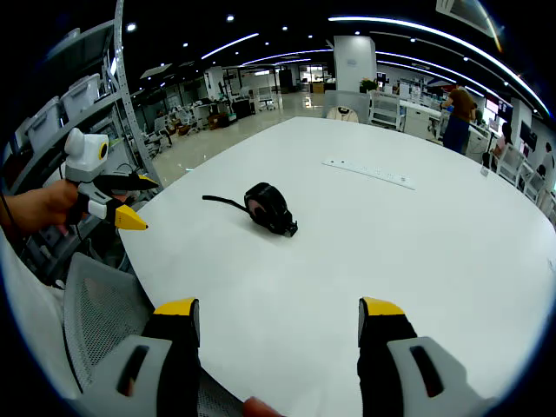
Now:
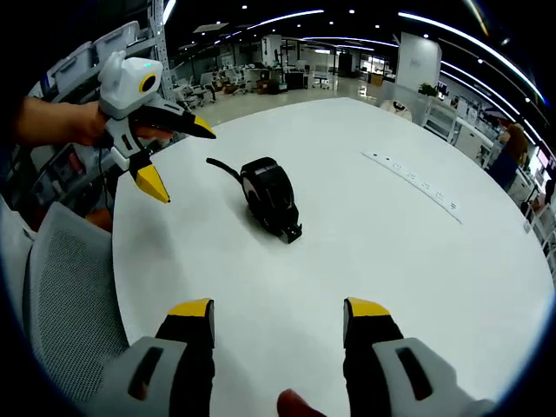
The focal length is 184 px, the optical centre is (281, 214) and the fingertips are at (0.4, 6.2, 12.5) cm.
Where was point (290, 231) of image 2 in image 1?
[290, 228]
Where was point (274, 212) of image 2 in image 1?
[277, 217]
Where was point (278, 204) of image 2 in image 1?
[279, 211]
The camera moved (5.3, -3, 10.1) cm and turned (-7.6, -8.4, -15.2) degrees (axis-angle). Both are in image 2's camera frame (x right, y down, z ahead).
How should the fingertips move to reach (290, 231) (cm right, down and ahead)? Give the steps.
Same point in image 1: (290, 228)
Lens distortion: small
Without the rotation = (290, 228) rotated by (7.6, 8.4, 15.2) degrees = (316, 209)
Shift in x = 316 - 290 = 26 px
Pixels from centre = 316 - 281 = 35 px
Depth = (focal length * move right - pixels from centre * move ahead) / shift = (184 * 5.3 - 35 * 10.1) / 26 = (975.2 - 353.5) / 26 = 621.7 / 26 = 23.9 cm
Right of the camera = (x - centre x) * depth / focal length = (290 - 281) * 23.9 / 184 = 1.2 cm
Down from the camera = (y - centre y) * depth / focal length = (231 - 214) * 23.9 / 184 = 2.2 cm
Offset = (right, down, depth) - fingertips = (1.2, 2.2, 23.9) - (0.4, 6.2, 12.5) = (0.8, -4.0, 11.4) cm
Between the fingers? no
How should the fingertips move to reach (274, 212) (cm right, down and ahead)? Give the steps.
Same point in image 1: (277, 217)
Lens distortion: small
Without the rotation = (277, 217) rotated by (7.6, 8.4, 15.2) degrees = (306, 195)
Shift in x = 306 - 274 = 32 px
Pixels from centre = 306 - 281 = 25 px
Depth = (focal length * move right - pixels from centre * move ahead) / shift = (184 * 5.3 - 25 * 10.1) / 32 = (975.2 - 252.5) / 32 = 722.7 / 32 = 22.6 cm
Right of the camera = (x - centre x) * depth / focal length = (274 - 281) * 22.6 / 184 = -0.9 cm
Down from the camera = (y - centre y) * depth / focal length = (212 - 214) * 22.6 / 184 = -0.2 cm
Offset = (right, down, depth) - fingertips = (-0.9, -0.2, 22.6) - (0.4, 6.2, 12.5) = (-1.3, -6.4, 10.1) cm
Between the fingers? no
